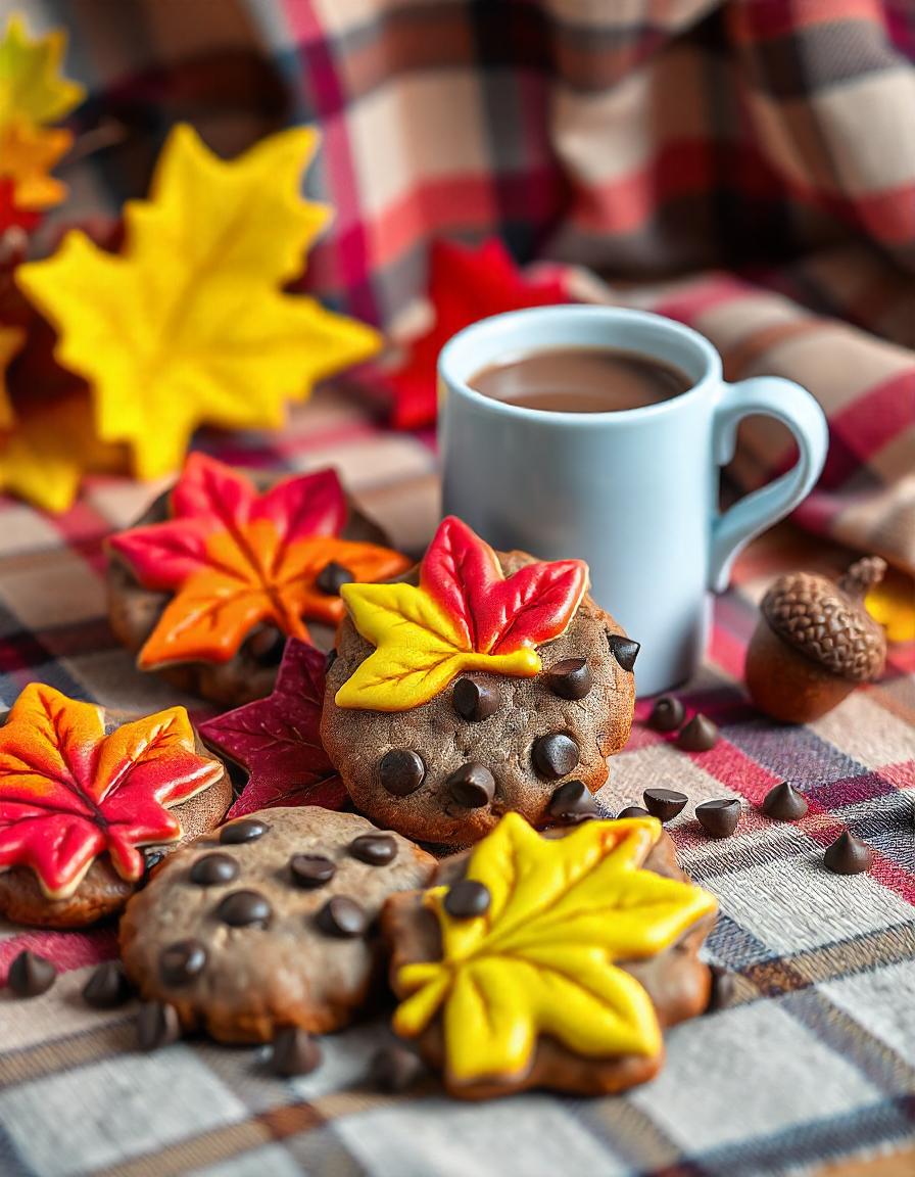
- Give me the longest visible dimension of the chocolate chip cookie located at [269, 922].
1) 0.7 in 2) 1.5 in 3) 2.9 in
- 3
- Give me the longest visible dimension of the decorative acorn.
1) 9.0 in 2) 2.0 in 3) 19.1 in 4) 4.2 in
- 2
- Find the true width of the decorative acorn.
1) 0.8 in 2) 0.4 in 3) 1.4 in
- 3
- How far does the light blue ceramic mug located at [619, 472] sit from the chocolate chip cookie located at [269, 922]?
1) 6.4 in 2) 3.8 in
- 1
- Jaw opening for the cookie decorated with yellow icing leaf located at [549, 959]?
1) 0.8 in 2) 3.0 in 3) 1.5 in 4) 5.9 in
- 2
